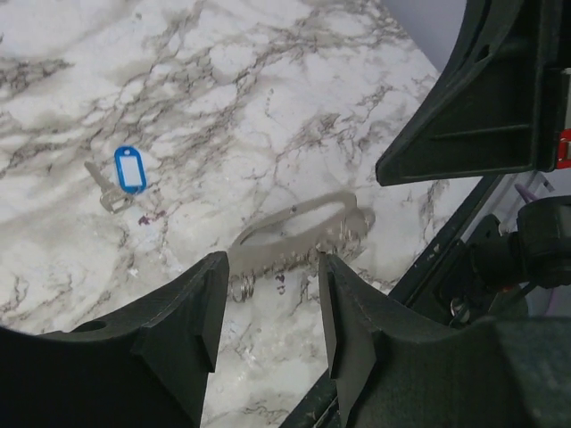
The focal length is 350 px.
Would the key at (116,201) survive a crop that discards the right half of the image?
Yes
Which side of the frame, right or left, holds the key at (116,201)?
Left
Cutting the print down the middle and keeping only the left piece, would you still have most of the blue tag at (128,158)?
Yes
